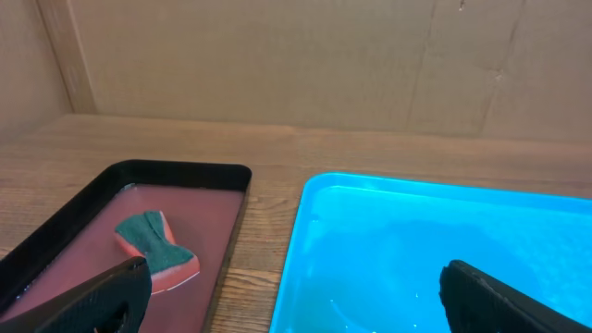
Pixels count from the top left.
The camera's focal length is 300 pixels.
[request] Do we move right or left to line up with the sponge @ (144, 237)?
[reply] That's left.
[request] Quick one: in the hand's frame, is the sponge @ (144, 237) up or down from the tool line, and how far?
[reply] Shift 11.8 centimetres down.
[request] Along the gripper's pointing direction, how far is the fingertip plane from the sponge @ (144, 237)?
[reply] 16.2 centimetres ahead.
